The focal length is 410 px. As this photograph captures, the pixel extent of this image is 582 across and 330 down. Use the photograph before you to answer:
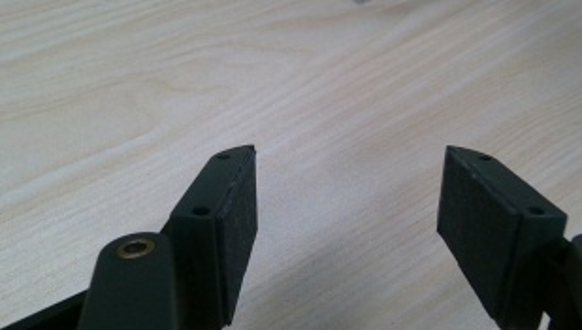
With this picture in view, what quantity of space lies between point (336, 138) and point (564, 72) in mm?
109

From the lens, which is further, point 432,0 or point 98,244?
point 432,0

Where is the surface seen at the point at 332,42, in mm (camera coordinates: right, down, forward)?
(18, -53, 179)

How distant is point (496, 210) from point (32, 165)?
148 mm

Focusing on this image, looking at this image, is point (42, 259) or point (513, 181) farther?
point (42, 259)

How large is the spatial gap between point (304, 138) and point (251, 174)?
0.178ft

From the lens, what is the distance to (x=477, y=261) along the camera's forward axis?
8.7 centimetres

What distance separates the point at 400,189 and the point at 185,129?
0.269 ft

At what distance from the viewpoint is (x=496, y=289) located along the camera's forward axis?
0.259 feet

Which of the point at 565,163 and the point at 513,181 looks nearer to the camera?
the point at 513,181

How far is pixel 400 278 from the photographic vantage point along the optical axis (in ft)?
0.415

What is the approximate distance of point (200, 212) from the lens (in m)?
0.078

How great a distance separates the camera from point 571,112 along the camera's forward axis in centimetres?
16.0

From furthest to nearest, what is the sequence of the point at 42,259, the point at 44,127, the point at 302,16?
1. the point at 302,16
2. the point at 44,127
3. the point at 42,259

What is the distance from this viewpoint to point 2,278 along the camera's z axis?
12.8 centimetres

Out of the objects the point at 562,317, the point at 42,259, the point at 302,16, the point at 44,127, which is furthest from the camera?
the point at 302,16

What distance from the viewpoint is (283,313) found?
0.399 feet

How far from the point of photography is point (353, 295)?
0.407ft

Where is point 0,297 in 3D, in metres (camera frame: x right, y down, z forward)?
(-0.085, 0.039, 0.126)

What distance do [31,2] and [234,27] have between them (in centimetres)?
9.0

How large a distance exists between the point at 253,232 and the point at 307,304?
0.034 m

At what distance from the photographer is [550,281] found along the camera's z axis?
72 millimetres

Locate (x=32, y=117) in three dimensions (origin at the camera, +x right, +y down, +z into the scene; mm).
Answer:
(-95, -17, 159)
